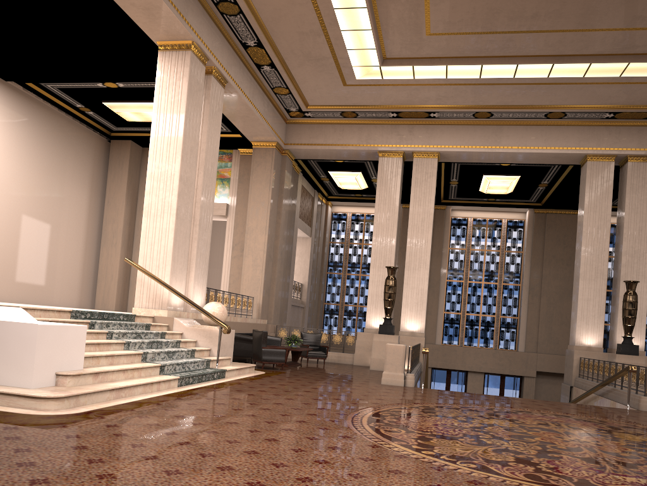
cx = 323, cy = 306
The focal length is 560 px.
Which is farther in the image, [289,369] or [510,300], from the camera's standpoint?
[510,300]

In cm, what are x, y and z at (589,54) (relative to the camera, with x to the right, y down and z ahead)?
(582, -552, 1219)

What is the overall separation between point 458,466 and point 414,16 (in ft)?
32.4

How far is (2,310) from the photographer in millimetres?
6299

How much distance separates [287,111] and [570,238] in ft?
40.4

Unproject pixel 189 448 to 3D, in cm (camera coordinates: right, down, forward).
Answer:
(-103, 110, 431)

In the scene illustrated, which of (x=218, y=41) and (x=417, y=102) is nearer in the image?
(x=218, y=41)

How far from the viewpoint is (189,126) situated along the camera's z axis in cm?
1104

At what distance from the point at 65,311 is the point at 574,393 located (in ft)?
40.8

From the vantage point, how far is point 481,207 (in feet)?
73.6

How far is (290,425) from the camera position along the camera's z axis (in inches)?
223

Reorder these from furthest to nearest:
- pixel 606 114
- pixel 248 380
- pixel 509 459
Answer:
pixel 606 114 → pixel 248 380 → pixel 509 459

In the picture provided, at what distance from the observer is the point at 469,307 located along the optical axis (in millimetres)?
22961

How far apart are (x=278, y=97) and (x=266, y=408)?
11.2m

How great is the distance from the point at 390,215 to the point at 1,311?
469 inches

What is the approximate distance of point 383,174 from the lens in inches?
650

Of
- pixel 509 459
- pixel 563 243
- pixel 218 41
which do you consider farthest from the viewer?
pixel 563 243

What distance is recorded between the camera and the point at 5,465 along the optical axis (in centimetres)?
348

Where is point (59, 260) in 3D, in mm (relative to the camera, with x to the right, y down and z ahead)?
(-7580, -1337, 15995)

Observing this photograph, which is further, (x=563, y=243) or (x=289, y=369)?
(x=563, y=243)

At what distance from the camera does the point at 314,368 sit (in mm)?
13510

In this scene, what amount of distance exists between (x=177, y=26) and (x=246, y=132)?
5527mm

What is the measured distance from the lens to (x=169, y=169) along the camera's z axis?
1084cm
